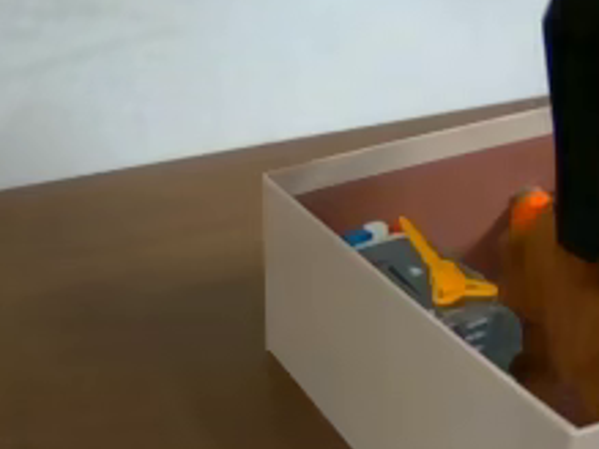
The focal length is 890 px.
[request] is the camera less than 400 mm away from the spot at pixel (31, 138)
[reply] no
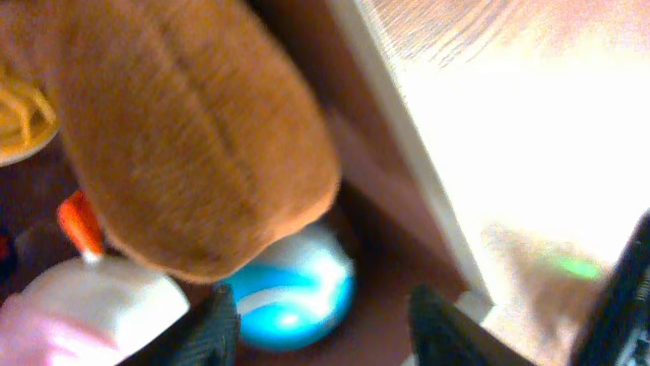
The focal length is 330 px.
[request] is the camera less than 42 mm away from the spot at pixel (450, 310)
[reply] no
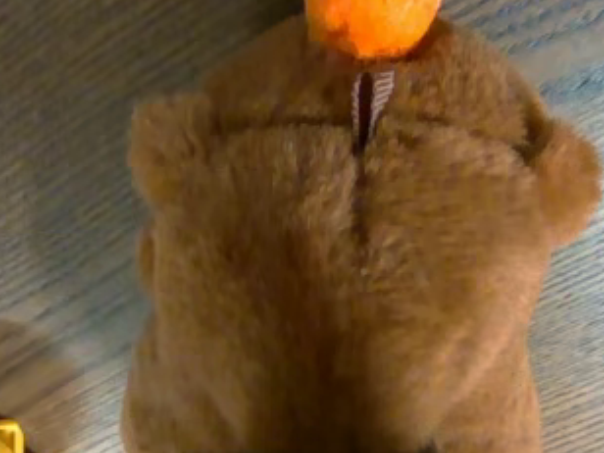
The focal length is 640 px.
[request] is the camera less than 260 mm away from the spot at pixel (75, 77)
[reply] yes
